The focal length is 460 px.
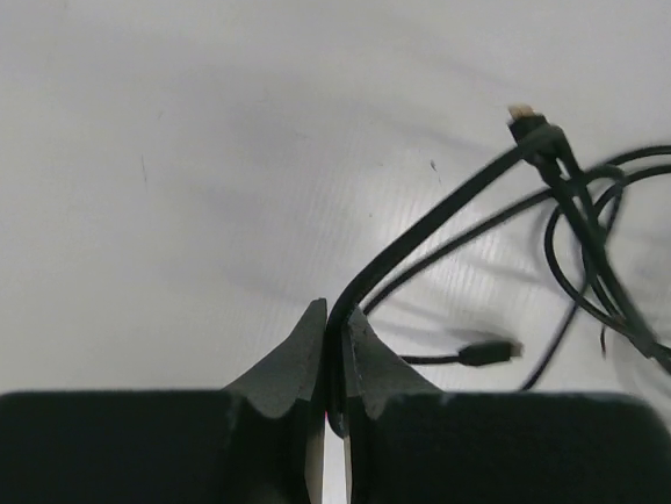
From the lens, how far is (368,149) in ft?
0.955

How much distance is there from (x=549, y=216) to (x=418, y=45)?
0.454 feet

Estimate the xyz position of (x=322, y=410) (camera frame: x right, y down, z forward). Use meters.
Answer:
(-0.003, 0.034, 0.096)

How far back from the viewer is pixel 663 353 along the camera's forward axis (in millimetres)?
306

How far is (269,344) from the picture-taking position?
0.308 m

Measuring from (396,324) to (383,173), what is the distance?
0.331ft

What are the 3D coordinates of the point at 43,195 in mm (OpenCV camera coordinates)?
(-194, -37, 295)

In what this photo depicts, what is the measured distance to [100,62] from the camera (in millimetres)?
285

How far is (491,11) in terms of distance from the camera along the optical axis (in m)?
0.281

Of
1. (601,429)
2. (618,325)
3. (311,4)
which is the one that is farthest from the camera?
(618,325)

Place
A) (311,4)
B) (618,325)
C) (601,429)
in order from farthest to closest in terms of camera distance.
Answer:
1. (618,325)
2. (311,4)
3. (601,429)

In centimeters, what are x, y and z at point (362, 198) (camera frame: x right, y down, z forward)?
(1.6, -3.5, 29.5)

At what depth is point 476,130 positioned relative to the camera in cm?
28.9

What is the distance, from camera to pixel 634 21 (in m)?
0.281

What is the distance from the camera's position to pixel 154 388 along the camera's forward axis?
313mm

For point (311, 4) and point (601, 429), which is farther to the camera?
point (311, 4)

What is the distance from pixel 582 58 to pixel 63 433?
1.098ft

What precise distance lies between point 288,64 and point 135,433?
0.938ft

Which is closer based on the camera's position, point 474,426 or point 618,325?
point 474,426

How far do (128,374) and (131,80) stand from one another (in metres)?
0.197

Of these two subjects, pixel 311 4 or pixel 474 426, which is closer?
pixel 474 426

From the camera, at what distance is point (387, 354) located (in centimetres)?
9.5

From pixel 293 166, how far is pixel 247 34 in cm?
8.6
